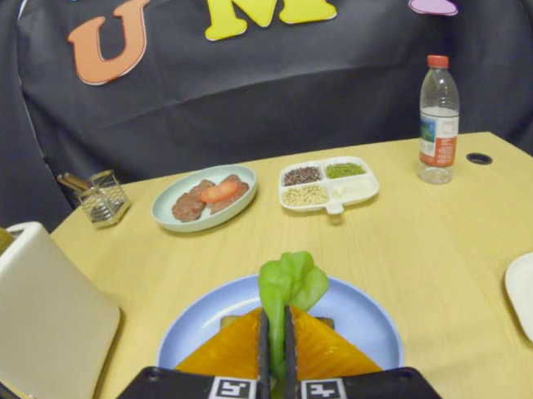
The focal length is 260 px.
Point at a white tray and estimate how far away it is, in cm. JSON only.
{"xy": [351, 190], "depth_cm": 41.1}
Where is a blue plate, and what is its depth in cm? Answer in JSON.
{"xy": [348, 306], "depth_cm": 20.3}
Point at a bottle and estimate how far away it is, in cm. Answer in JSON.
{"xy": [439, 96], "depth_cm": 31.8}
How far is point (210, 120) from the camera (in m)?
0.696
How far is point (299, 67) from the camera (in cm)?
62.2
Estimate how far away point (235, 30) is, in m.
0.562
